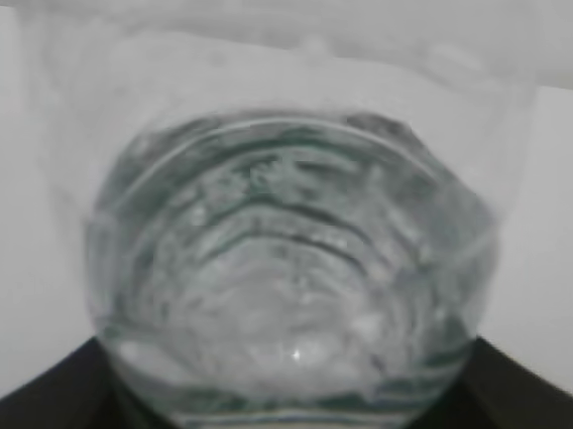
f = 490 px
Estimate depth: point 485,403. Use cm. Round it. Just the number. 7
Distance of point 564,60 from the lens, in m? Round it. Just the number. 0.32
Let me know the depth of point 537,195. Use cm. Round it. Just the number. 22
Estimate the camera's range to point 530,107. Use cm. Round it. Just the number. 29
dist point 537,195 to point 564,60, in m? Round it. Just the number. 0.15
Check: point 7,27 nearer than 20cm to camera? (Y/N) N
